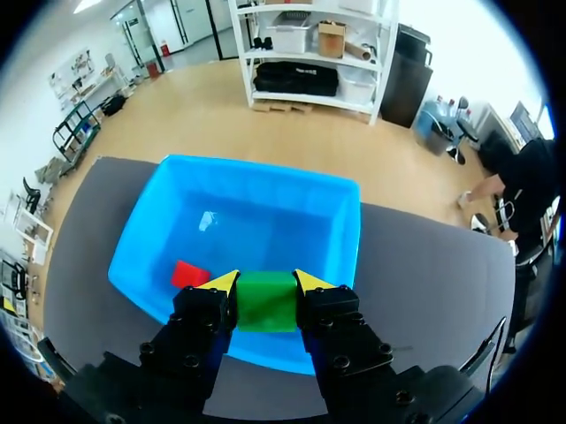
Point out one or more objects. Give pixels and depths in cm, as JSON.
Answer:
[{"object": "small green cube", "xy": [264, 306], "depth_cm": 9.3}]

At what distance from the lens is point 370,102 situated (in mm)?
1239

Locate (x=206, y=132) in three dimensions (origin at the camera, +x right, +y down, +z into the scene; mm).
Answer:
(-569, -627, 1447)

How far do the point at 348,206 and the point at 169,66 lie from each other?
4.32 meters

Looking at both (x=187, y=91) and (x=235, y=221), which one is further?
(x=187, y=91)

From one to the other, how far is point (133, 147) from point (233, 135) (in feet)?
3.94

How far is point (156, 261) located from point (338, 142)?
1.34m

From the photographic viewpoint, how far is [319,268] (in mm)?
196

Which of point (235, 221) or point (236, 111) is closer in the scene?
point (235, 221)

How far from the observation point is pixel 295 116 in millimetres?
1442

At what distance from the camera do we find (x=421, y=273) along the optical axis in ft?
0.57

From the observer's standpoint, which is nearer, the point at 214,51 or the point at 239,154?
the point at 239,154

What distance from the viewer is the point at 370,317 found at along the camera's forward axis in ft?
0.53

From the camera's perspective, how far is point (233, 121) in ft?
4.86

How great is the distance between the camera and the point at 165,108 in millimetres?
1806

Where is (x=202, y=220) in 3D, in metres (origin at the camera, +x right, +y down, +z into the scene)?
(-0.092, 0.019, 0.235)

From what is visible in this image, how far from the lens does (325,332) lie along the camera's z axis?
0.199 ft

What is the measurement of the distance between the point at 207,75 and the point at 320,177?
2927mm
